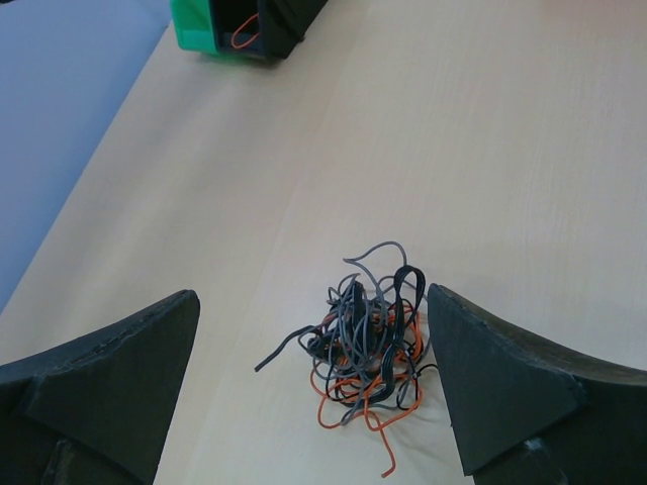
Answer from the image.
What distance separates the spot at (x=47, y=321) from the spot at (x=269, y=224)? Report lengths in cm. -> 37.3 centimetres.
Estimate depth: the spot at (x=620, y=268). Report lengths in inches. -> 8.9 inches.
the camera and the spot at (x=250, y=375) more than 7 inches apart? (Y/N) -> Y.
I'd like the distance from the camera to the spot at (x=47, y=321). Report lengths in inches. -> 21.0 inches.
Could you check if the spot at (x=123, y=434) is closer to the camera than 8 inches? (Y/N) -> Y.
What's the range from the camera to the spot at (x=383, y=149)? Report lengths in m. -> 0.357 metres.
